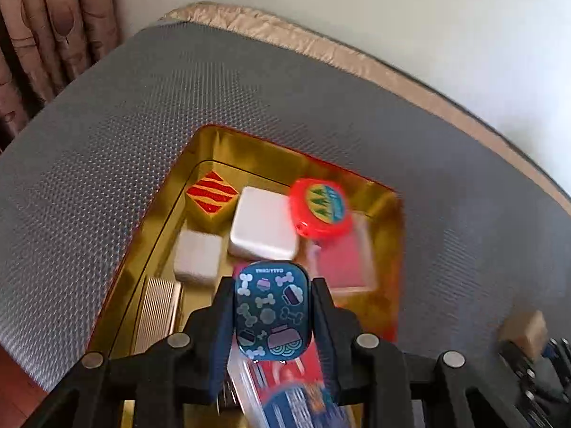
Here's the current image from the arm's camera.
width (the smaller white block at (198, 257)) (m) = 0.030
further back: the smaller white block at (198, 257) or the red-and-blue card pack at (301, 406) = smaller white block
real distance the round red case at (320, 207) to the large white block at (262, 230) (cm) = 4.5
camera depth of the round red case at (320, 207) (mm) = 210
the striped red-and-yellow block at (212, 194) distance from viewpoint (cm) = 21.2
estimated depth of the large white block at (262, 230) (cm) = 21.0
